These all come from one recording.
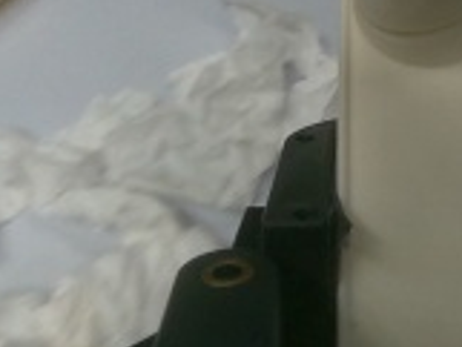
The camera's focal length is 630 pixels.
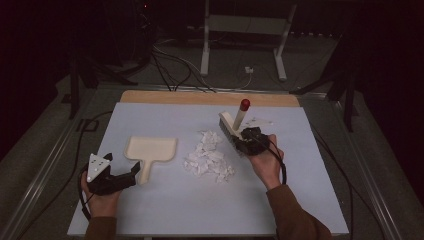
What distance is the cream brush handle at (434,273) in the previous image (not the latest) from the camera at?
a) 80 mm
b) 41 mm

a)

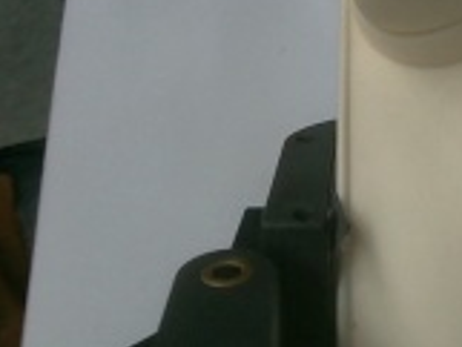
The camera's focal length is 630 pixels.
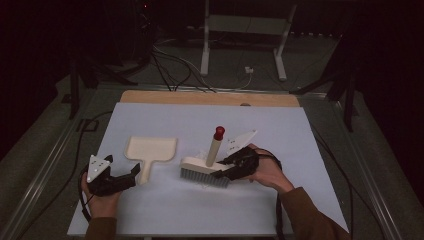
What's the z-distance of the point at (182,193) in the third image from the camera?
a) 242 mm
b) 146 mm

a)

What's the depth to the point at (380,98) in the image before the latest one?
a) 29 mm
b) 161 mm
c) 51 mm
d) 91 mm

d)

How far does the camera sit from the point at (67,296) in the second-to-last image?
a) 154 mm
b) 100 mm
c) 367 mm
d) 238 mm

d)

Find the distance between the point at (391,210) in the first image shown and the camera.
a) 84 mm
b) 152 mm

a)

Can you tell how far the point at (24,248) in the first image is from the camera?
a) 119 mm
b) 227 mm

b)

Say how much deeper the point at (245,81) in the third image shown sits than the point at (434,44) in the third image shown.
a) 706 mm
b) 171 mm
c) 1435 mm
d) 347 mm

b)

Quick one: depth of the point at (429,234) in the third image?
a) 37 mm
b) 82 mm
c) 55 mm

b)

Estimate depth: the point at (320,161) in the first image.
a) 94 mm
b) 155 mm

a)

